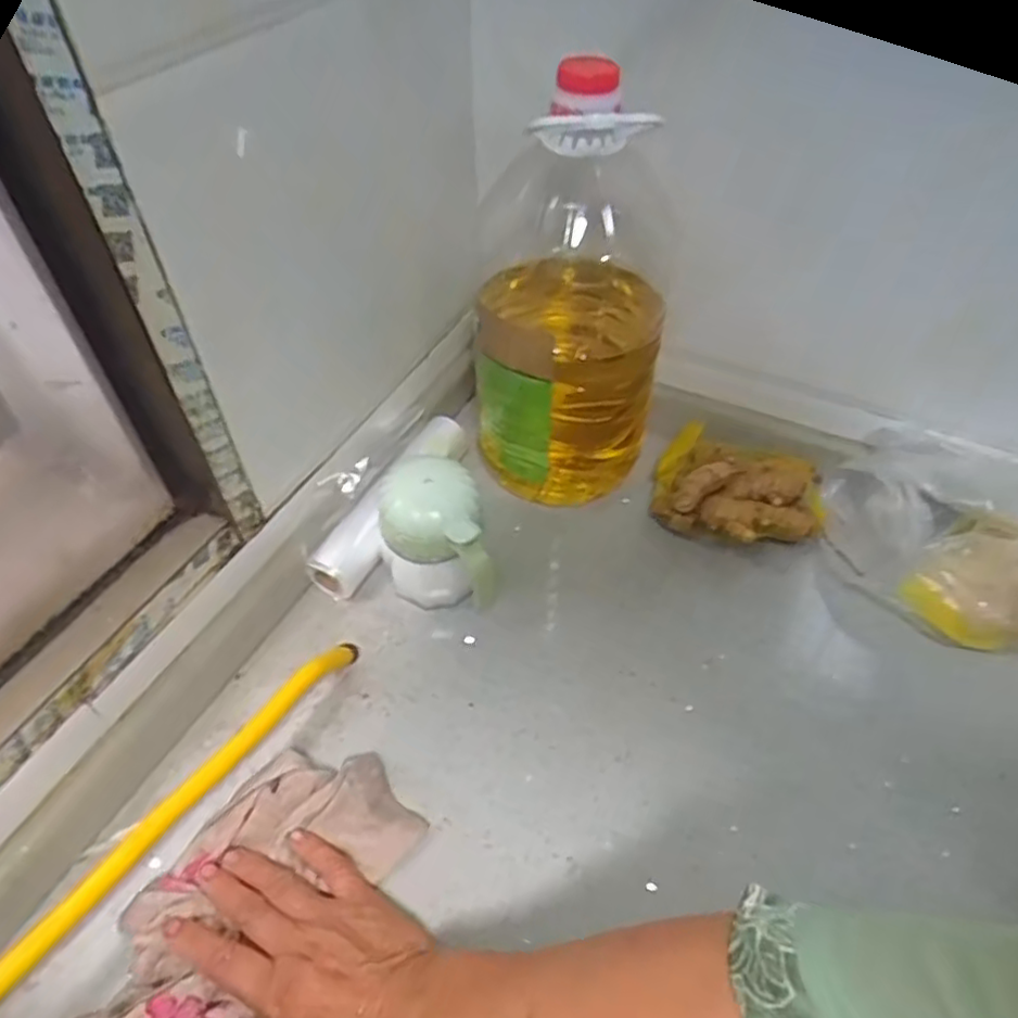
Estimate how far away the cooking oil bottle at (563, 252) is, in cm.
58.0
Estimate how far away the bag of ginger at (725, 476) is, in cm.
63.7
